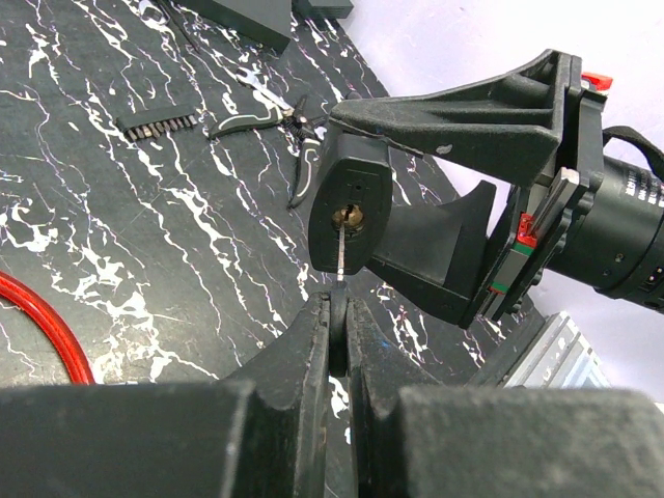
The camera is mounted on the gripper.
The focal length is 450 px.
**Question:** I want to know how far the black padlock located at (357, 202) is from the key located at (340, 254). [centimetres] Answer in JSON.
**Answer:** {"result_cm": 2.0}

**Question:** How far off is the spot at (459, 100) from whoever took this picture? [centimetres] Answer in JSON.
**Answer:** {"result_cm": 18.8}

**Question:** How far is the spot at (368, 50) from where the picture was taken? [centimetres] Answer in JSON.
**Answer:** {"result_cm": 72.0}

**Question:** Tell which is farther away: the spot at (516, 87) or the spot at (355, 137). Answer in JSON.
**Answer:** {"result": "spot at (516, 87)"}

**Question:** Measure the spot at (355, 137) to the spot at (609, 172), straight line. [centimetres] Answer in JSON.
**Answer:** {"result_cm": 10.7}

**Question:** the spot at (16, 247) vs the black padlock located at (357, 202), which is further away
Answer in JSON.
**Answer:** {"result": "spot at (16, 247)"}

